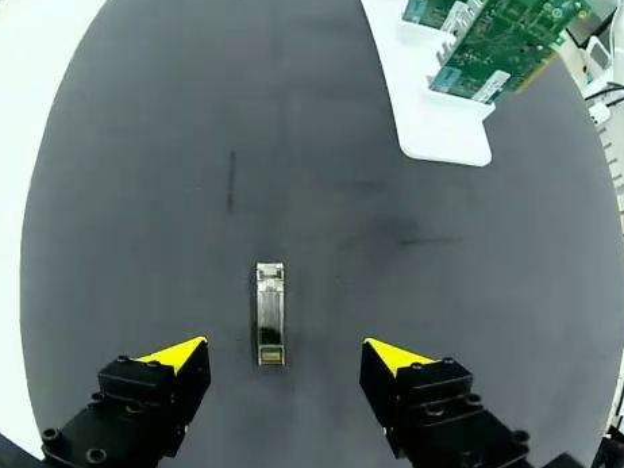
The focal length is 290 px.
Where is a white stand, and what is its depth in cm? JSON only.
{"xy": [432, 126], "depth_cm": 17.8}
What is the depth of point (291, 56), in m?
0.19
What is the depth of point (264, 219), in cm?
16.4
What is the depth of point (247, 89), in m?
0.18
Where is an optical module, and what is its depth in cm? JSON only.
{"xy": [270, 315], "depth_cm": 15.1}
